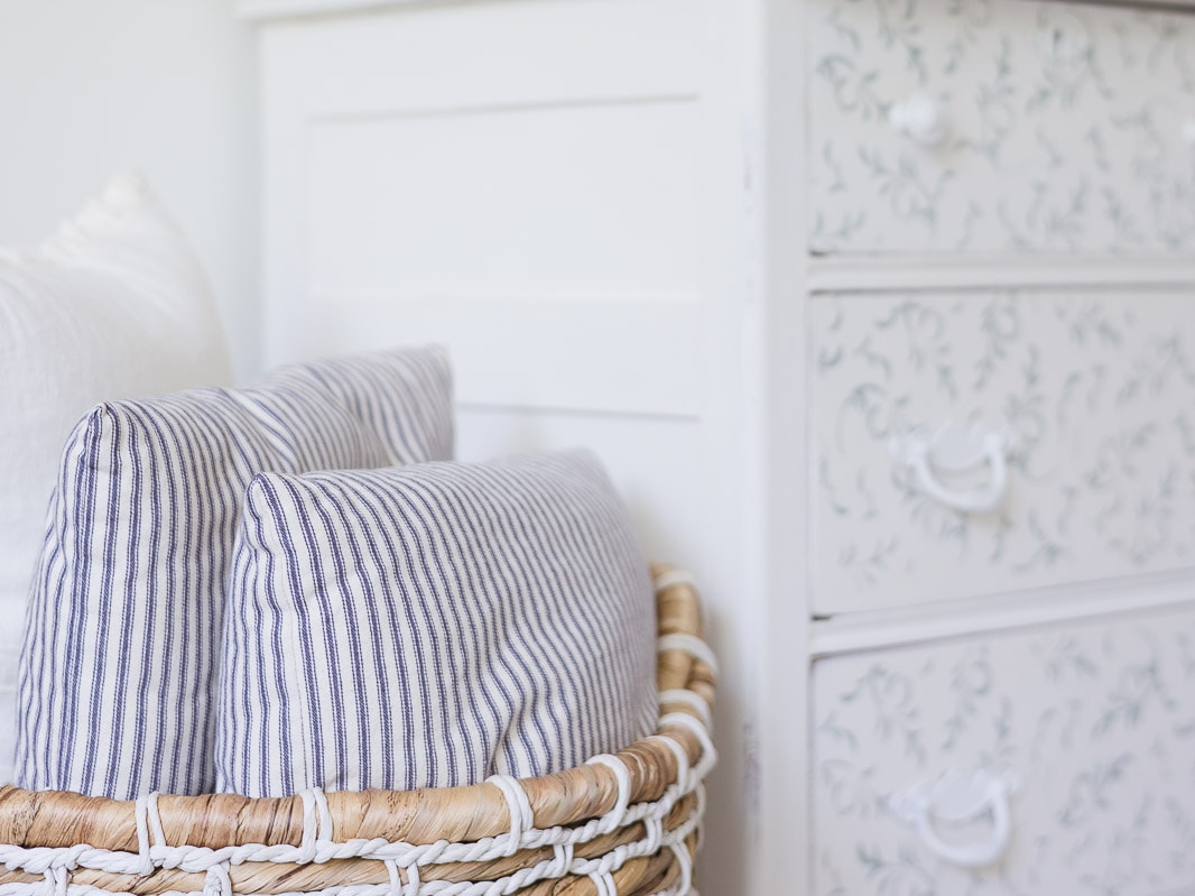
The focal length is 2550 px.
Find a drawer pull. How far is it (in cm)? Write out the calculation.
Location: (959, 462)
Edge pixels: (894, 445), (1008, 481)
Apparent size = √((1008 - 894)² + (481 - 445)²) = 120 px
Actual size ≈ 8.1 cm
Distance = focal length × actual size / apparent size = 2550 × 8.1 / 120 = 172.1 cm
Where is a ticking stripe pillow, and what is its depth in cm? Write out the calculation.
Location: (434, 627)
Edge pixels: (222, 664), (649, 587)
Apparent size = √((649 - 222)² + (664 - 587)²) = 434 px
Actual size ≈ 23.4 cm
Distance = focal length × actual size / apparent size = 2550 × 23.4 / 434 = 137.5 cm
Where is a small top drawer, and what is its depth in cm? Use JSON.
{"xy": [1028, 126], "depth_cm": 174.7}
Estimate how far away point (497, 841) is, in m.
1.331
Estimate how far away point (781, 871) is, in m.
1.652
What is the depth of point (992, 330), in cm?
173.2
